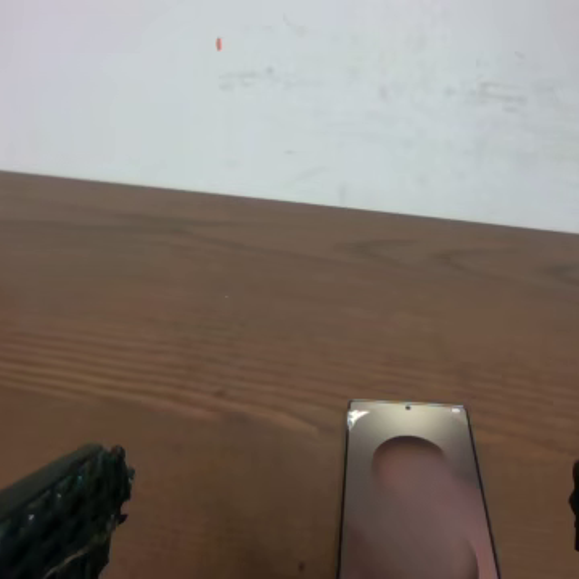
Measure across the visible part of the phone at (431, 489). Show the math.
Real size ≈ 7.8 cm
Opposite edges: (343, 489), (481, 489)
Size in pixels = 481 − 343 = 138 px
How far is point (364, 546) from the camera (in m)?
0.258
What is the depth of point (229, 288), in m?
0.447
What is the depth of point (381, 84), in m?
0.542
